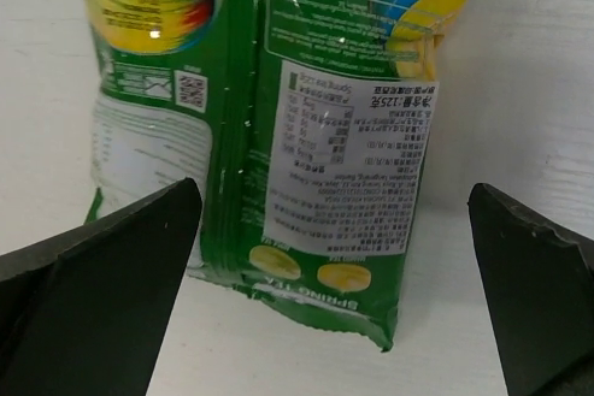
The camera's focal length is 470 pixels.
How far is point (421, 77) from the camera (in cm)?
13.4
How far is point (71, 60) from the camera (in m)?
0.185
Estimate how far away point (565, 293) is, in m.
0.084
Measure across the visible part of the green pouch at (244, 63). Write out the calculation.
Physical span ≈ 11.5 cm
Opposite edges: (89, 21), (433, 115)
Span in pixels = √((433 - 89)² + (115 - 21)²) = 357 px
